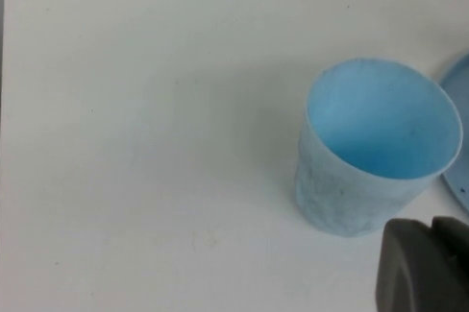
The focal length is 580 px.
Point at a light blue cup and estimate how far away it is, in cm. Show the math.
Location: (375, 145)
Edge pixels: (363, 235), (395, 62)
Size in pixels = √((395 - 363)² + (235 - 62)²) = 176 px
Real size ≈ 10.9 cm
Depth = focal length × real size / size in pixels = 580 × 10.9 / 176 = 35.9 cm
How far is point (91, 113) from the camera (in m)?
0.418
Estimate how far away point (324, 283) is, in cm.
35.0
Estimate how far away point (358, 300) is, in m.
0.345
